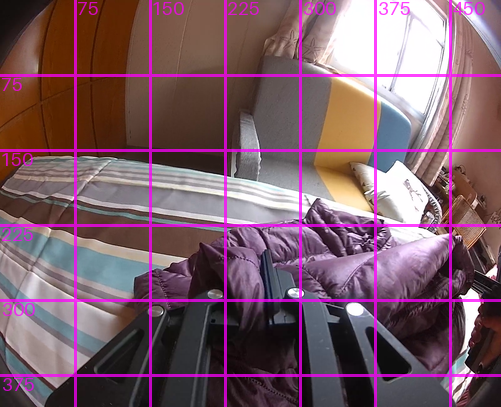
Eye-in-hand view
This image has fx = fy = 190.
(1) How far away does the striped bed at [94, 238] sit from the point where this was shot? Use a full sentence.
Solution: The camera sees the striped bed at [94, 238] at a depth of 0.209 meters.
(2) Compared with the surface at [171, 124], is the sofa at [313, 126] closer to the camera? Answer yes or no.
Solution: Yes
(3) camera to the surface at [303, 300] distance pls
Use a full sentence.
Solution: The depth of the surface at [303, 300] is 0.073 meters.
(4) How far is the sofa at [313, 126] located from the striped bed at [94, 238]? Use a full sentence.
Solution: The real-world distance between the sofa at [313, 126] and the striped bed at [94, 238] is approximately 1.029 meters.
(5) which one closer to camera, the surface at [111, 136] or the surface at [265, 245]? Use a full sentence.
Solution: Comparing the surface at [111, 136] with the surface at [265, 245], the nearer to the camera is the surface at [265, 245].
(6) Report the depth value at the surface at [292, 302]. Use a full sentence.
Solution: The camera sees the surface at [292, 302] at a depth of 0.074 meters.
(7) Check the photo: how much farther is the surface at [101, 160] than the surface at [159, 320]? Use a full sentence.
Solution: In this image, the surface at [101, 160] is behind the surface at [159, 320] by roughly 0.289 meters.
